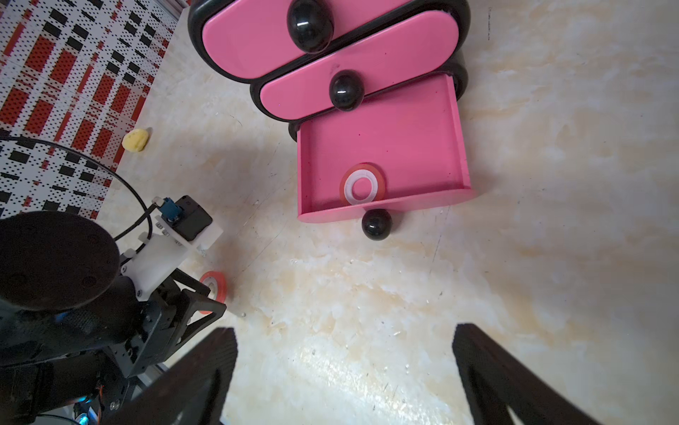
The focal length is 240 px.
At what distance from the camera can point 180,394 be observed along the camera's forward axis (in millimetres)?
70

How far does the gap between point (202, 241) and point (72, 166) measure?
21.87 inches

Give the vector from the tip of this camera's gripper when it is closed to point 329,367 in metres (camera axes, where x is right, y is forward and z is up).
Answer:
(-0.013, 0.154, -0.104)

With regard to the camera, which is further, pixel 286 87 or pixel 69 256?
pixel 286 87

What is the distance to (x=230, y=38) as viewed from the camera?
171 mm

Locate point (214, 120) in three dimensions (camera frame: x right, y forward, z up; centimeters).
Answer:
(-24.4, 46.0, 15.9)

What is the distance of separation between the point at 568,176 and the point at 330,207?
0.750 feet

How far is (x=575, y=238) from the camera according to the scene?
19.4cm

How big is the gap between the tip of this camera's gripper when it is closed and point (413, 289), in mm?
158

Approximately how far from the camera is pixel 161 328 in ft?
0.73

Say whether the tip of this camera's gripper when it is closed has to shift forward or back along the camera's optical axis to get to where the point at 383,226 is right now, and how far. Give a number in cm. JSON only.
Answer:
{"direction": "forward", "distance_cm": 14.1}

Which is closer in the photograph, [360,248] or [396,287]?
[396,287]

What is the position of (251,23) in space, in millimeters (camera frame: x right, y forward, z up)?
(-61, 163, 119)

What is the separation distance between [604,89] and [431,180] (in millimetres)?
161

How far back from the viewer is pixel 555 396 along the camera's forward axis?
0.06 m

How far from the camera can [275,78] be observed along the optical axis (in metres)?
0.21

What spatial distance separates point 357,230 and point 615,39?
29.3 cm

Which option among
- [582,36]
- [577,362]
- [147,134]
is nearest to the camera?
[577,362]

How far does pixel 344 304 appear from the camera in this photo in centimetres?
25.9

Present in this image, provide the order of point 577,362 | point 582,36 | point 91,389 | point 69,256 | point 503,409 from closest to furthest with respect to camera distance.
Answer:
point 503,409 < point 69,256 < point 577,362 < point 582,36 < point 91,389

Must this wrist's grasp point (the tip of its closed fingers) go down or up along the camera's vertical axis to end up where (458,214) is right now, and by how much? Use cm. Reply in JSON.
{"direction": "up", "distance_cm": 4.6}

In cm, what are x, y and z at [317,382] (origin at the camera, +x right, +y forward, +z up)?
(-2.5, 25.0, -16.9)

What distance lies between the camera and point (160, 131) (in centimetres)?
54.3

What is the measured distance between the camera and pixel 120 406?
0.34 m

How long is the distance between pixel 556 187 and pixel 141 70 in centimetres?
89.6

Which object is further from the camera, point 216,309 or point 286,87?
point 216,309

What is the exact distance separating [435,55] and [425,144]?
84mm
